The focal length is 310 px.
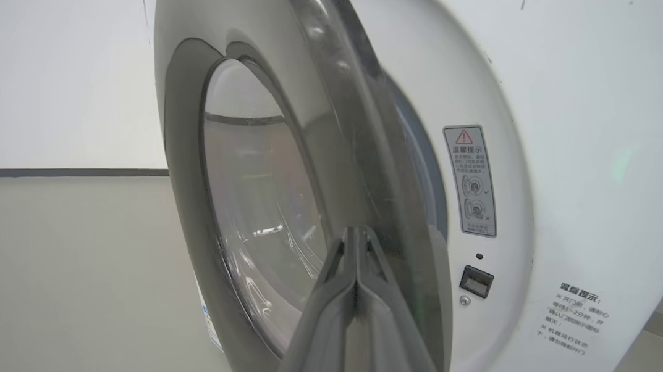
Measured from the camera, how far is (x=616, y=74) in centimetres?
14.8

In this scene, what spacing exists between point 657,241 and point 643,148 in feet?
0.17

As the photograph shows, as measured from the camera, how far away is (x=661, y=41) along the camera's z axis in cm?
13.4

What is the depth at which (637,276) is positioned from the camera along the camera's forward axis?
0.511 ft

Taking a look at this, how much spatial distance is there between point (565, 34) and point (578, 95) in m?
0.03

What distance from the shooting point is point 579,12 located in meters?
0.15

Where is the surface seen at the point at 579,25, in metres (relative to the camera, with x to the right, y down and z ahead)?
(0.130, -0.084, 0.156)

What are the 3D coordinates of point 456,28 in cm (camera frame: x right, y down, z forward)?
(8.0, -10.2, 20.0)

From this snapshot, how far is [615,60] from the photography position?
0.485ft

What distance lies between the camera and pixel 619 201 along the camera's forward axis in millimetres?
158

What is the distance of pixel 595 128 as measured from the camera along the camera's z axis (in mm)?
160

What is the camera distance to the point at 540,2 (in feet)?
0.55

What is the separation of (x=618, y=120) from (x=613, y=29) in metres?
0.04

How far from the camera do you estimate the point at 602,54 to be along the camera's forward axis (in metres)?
0.15

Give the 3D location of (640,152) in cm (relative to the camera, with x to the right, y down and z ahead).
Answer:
(16.0, -1.8, 14.7)
